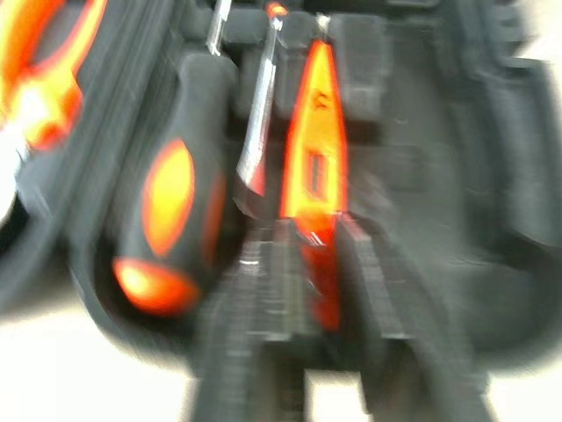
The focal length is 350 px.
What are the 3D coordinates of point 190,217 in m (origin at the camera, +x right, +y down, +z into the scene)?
(-0.026, 0.001, 0.098)

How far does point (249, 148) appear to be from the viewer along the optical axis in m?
0.121

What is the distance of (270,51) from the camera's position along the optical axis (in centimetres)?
13.6

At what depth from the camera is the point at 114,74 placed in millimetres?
122

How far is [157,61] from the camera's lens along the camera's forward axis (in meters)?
0.128

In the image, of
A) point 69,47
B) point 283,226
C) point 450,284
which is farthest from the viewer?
point 69,47

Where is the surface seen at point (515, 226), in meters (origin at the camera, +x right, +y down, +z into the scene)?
(0.071, 0.004, 0.104)

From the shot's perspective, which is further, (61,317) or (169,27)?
(169,27)

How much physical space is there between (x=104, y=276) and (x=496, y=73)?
0.489 feet

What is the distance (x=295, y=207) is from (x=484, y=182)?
69 millimetres

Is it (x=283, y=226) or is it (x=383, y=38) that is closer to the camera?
(x=283, y=226)

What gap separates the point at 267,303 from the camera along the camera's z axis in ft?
0.198

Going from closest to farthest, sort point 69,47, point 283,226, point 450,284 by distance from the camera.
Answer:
point 283,226 → point 450,284 → point 69,47

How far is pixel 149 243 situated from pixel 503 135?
0.388 ft

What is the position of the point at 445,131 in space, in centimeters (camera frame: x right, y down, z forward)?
(6.3, -3.1, 13.2)

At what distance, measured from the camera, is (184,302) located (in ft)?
0.322

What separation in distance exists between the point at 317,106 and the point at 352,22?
0.167 ft

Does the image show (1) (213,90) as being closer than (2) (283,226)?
No

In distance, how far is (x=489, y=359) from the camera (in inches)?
3.79

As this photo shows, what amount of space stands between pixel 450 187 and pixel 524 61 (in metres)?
0.054

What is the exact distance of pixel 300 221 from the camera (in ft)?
0.319

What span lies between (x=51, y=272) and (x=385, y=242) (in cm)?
9.7

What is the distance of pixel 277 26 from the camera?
139 mm
